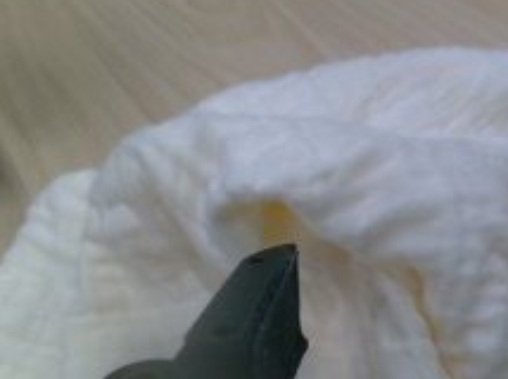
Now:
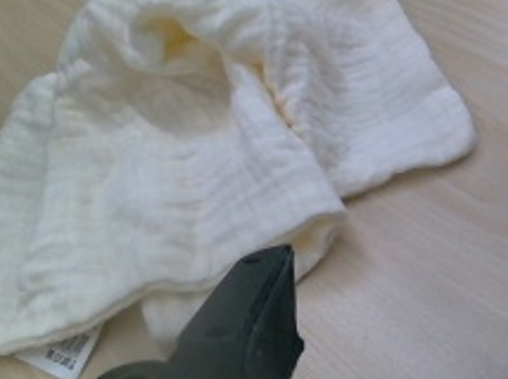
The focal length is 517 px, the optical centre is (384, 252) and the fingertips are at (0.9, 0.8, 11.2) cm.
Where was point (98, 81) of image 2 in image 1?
[148, 241]
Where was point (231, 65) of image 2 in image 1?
[370, 273]
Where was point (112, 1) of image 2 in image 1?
[180, 147]
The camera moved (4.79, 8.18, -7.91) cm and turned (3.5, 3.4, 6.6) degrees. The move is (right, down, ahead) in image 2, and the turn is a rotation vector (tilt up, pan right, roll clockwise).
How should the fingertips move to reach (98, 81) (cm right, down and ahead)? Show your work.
In image 1: (148, 241)
Lens distortion: small
Without the rotation = (148, 241) rotated by (-3.5, -3.4, -6.6) degrees = (111, 303)
Disparity in y = 303 - 81 = 222 px
Pixels from centre = 303 - 252 = 51 px
Depth = (focal length * move down - pixels from centre * move ahead) / disparity = (517 * 8.18 - 51 * (-7.91)) / 222 = (4229.06 - (-403.41)) / 222 = 4632.47 / 222 = 20.9 cm
Right of the camera ≈ -11.7 cm
Down from the camera ≈ -7.0 cm
From the fingertips = (right, down, depth) - fingertips = (-11.7, -7.0, 20.9) - (0.9, 0.8, 11.2) = (-12.6, -7.8, 9.7) cm
Between the fingers? no
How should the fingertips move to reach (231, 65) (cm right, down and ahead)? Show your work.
In image 1: (370, 273)
Lens distortion: small
Without the rotation = (370, 273) rotated by (-3.5, -3.4, -6.6) degrees = (343, 308)
Disparity in y = 308 - 65 = 243 px
Pixels from centre = 308 - 252 = 56 px
Depth = (focal length * move down - pixels from centre * move ahead) / disparity = (517 * 8.18 - 56 * (-7.91)) / 243 = (4229.06 - (-442.96)) / 243 = 4672.02 / 243 = 19.2 cm
Right of the camera = (x - centre x) * depth / focal length = (231 - 384) * 19.2 / 517 = -5.7 cm
Down from the camera = (y - centre y) * depth / focal length = (65 - 252) * 19.2 / 517 = -6.9 cm
From the fingertips = (right, down, depth) - fingertips = (-5.7, -6.9, 19.2) - (0.9, 0.8, 11.2) = (-6.6, -7.7, 8.0) cm
Between the fingers? no
